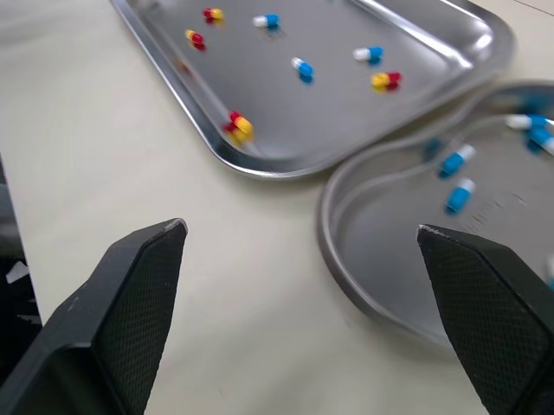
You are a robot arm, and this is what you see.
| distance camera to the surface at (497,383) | 3 inches |
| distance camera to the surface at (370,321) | 6 inches |
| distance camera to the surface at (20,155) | 9 inches |
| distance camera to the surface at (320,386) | 5 inches |
